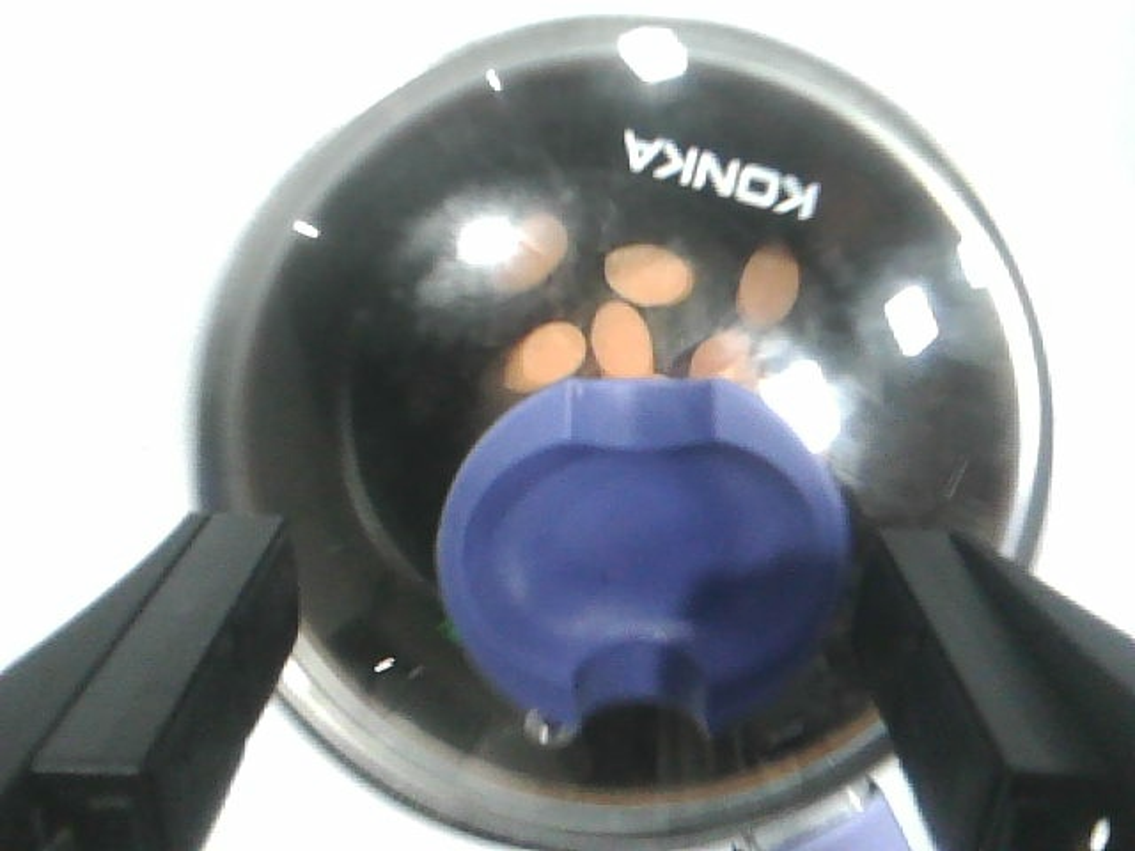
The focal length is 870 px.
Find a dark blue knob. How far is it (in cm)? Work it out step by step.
Location: (644, 536)
Edge pixels: (438, 547), (846, 560)
Size in pixels = sqrt((846 - 438)^2 + (560 - 547)^2) = 408 px
Actual size ≈ 6.1 cm
Distance = focal length * actual size / size in pixels = 870 * 6.1 / 408 = 13.0 cm
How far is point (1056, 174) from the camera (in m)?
0.259
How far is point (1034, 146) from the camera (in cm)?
25.8
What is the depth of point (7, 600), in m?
0.272
